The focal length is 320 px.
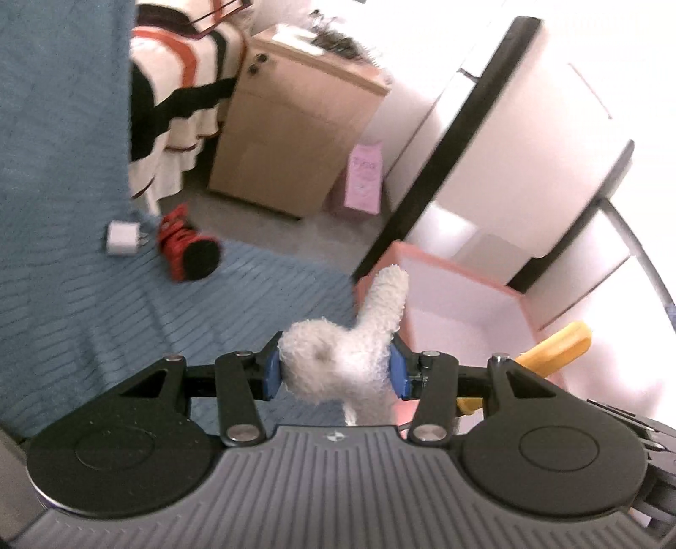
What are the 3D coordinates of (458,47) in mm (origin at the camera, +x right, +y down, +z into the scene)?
(498, -905, 1015)

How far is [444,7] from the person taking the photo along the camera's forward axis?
0.888 meters

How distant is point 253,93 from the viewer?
78.7 centimetres

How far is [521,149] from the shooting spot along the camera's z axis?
36.9 cm

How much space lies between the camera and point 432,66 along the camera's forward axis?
1.097m

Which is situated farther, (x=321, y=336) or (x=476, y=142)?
(x=476, y=142)

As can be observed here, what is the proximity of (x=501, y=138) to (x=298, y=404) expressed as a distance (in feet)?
1.401

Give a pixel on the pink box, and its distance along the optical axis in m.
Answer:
[456, 275], 0.485 m

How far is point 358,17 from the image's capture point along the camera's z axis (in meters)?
0.947

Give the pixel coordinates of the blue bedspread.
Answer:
[64, 275]

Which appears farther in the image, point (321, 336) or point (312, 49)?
point (312, 49)

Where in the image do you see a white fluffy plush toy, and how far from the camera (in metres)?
(347, 355), 0.133 metres

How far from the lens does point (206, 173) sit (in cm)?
106.0

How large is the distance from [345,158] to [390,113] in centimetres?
49.1

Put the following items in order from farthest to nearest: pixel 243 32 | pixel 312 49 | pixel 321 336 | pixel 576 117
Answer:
pixel 243 32
pixel 312 49
pixel 576 117
pixel 321 336

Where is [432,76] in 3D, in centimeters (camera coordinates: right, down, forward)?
(39.6, -80.4, 113.2)

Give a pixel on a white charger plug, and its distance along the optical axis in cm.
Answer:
(123, 239), 34.8 cm

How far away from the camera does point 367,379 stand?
5.14 inches

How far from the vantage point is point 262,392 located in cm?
9.8

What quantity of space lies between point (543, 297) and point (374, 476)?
628mm

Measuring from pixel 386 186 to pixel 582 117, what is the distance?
1196 mm

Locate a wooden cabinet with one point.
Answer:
[292,135]
